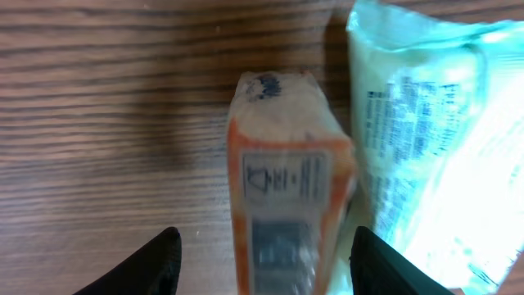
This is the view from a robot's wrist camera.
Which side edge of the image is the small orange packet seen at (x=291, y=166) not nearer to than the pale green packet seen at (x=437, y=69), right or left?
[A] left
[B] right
[B]
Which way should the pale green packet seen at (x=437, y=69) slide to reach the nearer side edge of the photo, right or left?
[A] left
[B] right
[B]
